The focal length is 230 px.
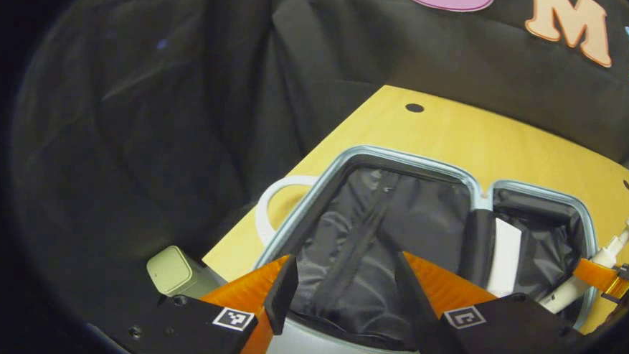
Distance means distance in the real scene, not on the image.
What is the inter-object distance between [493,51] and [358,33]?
425 millimetres

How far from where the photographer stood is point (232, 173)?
2.679 ft

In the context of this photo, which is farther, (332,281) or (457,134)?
(457,134)

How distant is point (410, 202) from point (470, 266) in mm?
139

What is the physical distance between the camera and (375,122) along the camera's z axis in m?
0.546

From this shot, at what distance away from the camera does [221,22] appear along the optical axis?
1.651 ft

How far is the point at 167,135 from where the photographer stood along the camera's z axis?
0.555 m

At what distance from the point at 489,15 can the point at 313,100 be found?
2.393 feet

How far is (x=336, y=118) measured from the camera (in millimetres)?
880

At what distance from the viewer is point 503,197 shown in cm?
27.3

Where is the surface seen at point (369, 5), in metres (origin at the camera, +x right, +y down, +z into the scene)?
(0.145, -0.586, 0.493)

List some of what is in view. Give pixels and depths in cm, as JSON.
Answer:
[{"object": "small suitcase", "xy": [347, 166], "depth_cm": 36.1}, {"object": "white tube", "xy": [506, 248], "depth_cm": 22.6}]

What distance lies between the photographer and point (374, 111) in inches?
23.00

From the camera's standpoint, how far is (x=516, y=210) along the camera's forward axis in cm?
26.9

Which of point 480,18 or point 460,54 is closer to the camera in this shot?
point 480,18

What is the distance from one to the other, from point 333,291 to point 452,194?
0.228 metres

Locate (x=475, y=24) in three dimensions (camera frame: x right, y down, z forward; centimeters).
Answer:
(41.8, -46.7, 36.5)

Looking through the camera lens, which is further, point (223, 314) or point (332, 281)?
point (332, 281)
